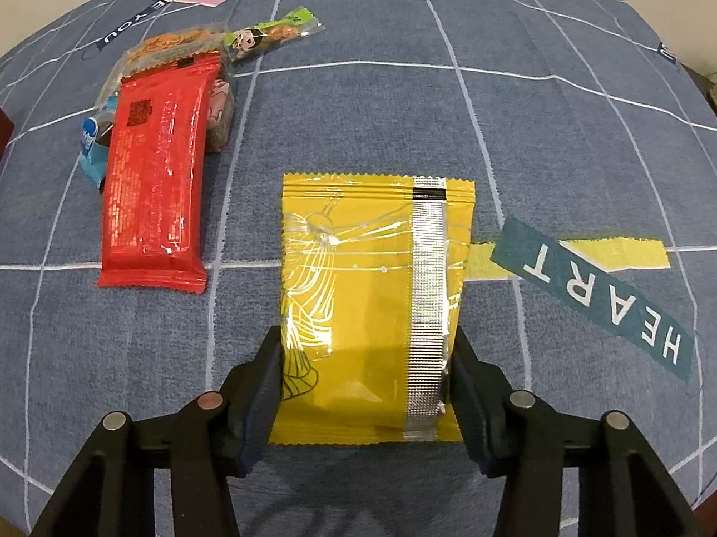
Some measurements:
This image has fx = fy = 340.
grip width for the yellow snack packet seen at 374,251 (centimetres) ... 6
